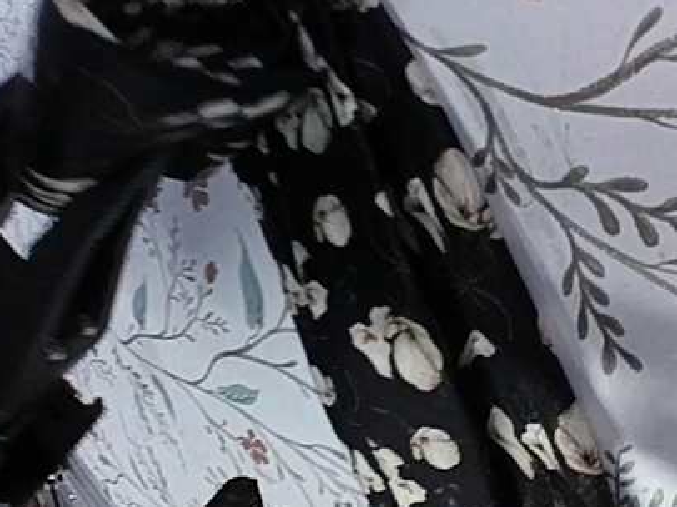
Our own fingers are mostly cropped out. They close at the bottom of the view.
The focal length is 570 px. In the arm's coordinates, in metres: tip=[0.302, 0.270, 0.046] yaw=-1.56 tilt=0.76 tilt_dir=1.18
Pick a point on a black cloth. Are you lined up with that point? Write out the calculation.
Black cloth: pixel (214, 34)
Going straight down, the gripper lands at: (485, 429)
Offset right in the picture ≈ -0.056 m
Offset up in the picture ≈ 0.086 m
Picture right, in the arm's axes = (cos(yaw), sin(yaw)) = (cos(-1.56), sin(-1.56)) = (0.011, -1.000)
Picture up, in the arm's axes = (-sin(yaw), cos(yaw)) = (1.000, 0.011)
Move = offset right · picture right + offset up · picture up = -0.056 · (0.011, -1.000) + 0.086 · (1.000, 0.011) = (0.085, 0.057) m
Goal = tip + move = (0.302, 0.270) + (0.085, 0.057) = (0.387, 0.327) m
Distance to move = √(0.085² + 0.057²) = 0.102 m
Lined up (within 0.02 m)? 0.102 ≥ 0.02, so no
